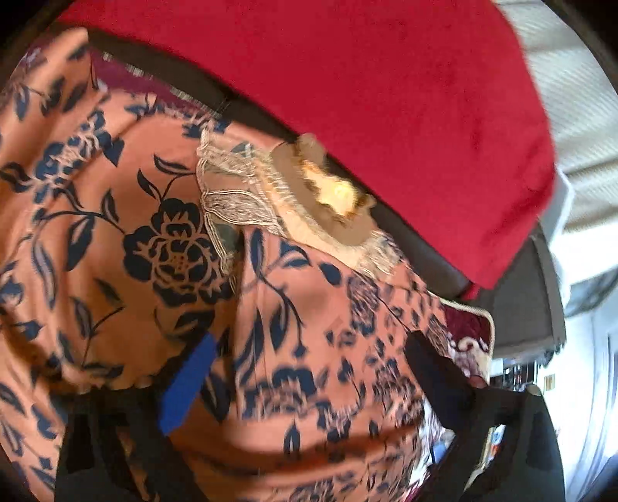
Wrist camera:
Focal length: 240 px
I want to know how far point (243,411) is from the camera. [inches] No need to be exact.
The depth is 5 in.

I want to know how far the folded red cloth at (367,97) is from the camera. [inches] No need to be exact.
The depth is 7 in.

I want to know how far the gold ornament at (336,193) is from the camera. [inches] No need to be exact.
The depth is 9 in.

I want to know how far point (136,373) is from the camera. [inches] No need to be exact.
The depth is 4 in.

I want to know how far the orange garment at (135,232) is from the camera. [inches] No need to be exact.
The depth is 5 in.

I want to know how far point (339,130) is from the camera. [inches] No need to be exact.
The depth is 8 in.

